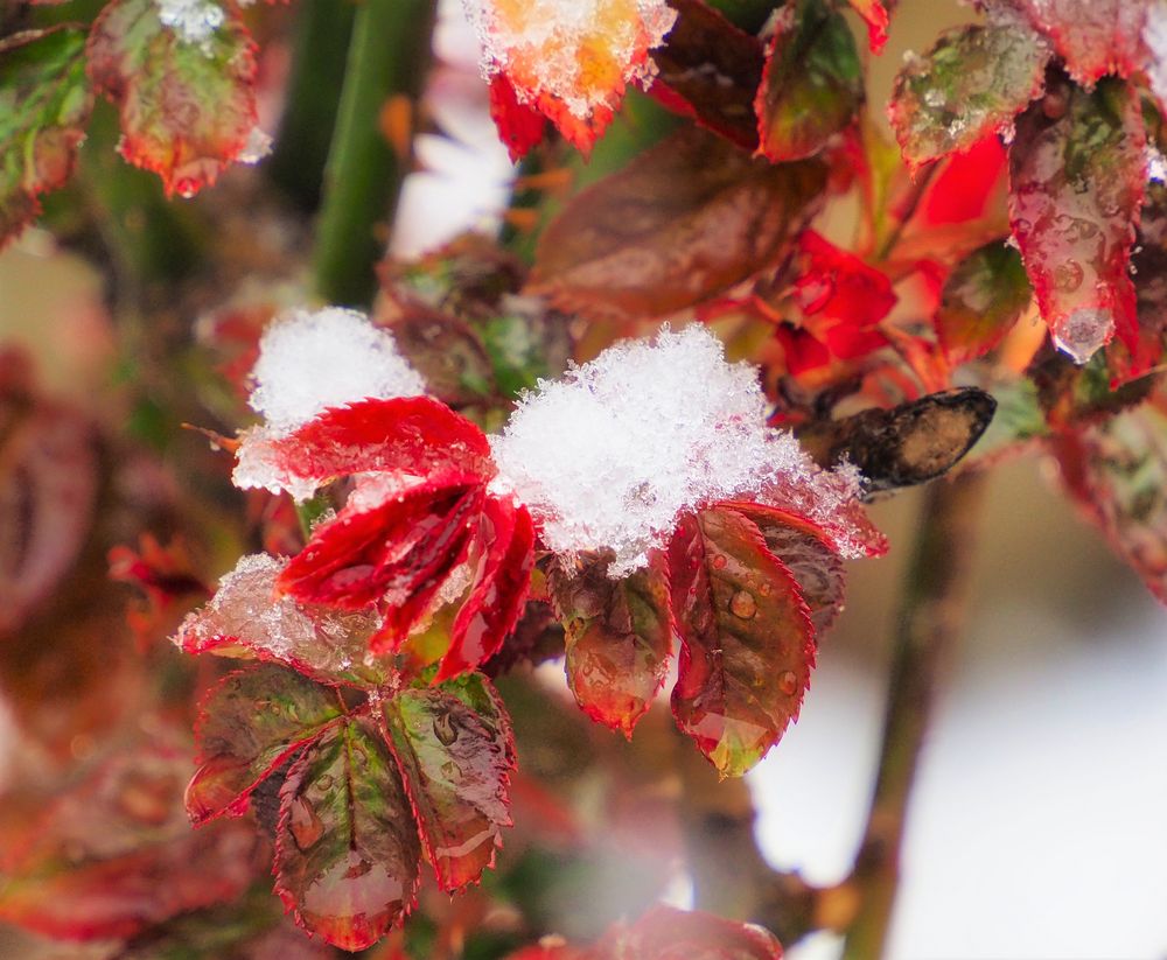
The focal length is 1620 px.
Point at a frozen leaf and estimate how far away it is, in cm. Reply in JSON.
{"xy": [675, 228], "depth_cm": 19.3}
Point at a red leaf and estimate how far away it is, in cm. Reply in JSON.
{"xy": [1080, 210], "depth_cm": 16.7}
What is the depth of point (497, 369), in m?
0.202
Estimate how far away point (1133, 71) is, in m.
0.167
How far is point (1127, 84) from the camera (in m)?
0.169
